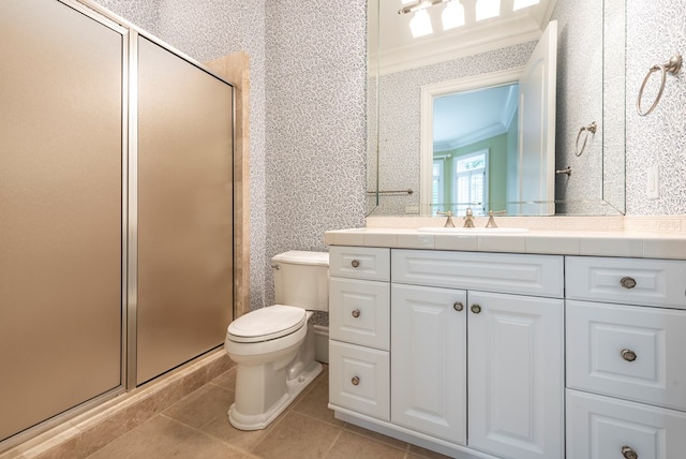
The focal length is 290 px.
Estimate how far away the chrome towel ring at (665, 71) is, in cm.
97.8
